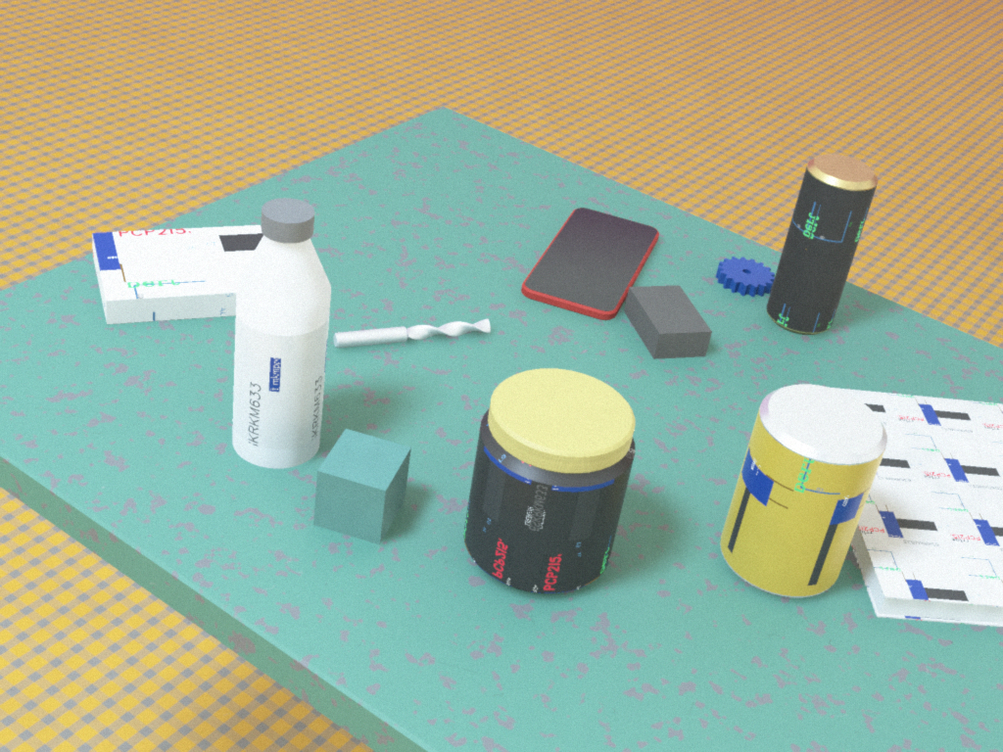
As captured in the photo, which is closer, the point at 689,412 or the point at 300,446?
the point at 300,446

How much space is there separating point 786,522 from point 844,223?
31.4 cm

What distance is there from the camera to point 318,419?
0.857 meters

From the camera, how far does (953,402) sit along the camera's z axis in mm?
990

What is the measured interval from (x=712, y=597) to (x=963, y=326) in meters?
1.729

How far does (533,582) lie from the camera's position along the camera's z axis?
781 mm

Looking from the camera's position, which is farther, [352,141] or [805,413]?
[352,141]

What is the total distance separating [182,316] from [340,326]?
11.2 centimetres

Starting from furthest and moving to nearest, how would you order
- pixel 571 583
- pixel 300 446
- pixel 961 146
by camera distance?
pixel 961 146 > pixel 300 446 > pixel 571 583

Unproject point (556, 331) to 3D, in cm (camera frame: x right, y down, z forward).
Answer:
(4.2, -3.3, 102.9)

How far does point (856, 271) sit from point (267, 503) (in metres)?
1.869

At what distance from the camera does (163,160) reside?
249.3 cm

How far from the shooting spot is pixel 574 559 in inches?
30.51

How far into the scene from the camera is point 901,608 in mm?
815

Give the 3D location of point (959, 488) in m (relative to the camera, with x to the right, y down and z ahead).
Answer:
(0.302, 0.074, 0.906)

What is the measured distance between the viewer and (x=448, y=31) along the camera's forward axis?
3206 millimetres

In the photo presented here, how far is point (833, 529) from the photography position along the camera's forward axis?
0.786 metres
